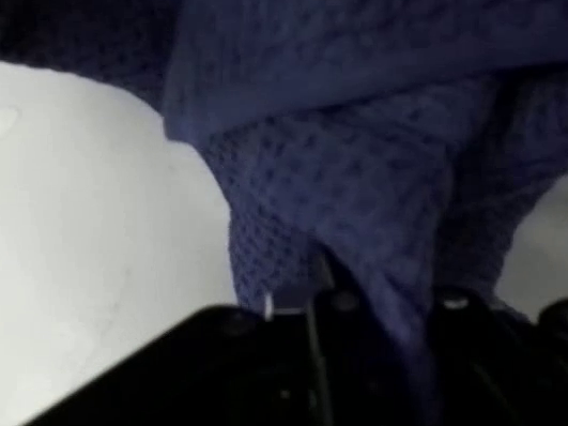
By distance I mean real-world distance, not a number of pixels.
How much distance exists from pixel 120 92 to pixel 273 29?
81mm

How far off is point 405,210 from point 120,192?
10.9 centimetres

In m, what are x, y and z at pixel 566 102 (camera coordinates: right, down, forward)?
(0.044, -0.018, 0.129)

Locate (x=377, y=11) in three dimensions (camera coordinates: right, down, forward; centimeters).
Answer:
(1.3, -3.0, 11.6)

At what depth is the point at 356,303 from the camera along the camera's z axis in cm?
13.0

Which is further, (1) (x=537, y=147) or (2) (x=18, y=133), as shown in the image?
(2) (x=18, y=133)

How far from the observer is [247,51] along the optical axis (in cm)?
12.4

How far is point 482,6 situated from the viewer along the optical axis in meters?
0.116

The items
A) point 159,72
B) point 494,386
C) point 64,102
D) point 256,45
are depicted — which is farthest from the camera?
point 64,102

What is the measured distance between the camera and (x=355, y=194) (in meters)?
0.121

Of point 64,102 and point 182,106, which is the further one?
point 64,102

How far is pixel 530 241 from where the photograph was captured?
201 mm

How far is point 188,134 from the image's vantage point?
0.140m

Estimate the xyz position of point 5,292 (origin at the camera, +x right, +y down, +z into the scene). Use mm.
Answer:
(-86, 25, 235)

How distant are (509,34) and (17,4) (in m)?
0.081

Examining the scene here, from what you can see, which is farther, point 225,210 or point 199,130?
point 225,210

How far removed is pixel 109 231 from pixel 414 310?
115 millimetres

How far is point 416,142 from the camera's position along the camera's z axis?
0.124 m

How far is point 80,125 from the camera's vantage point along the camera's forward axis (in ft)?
0.653

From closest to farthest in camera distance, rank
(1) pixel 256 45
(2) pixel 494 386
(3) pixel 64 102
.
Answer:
1. (2) pixel 494 386
2. (1) pixel 256 45
3. (3) pixel 64 102

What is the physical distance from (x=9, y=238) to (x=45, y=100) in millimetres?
50

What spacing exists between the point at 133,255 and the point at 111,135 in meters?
0.038

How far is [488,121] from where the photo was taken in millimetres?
131
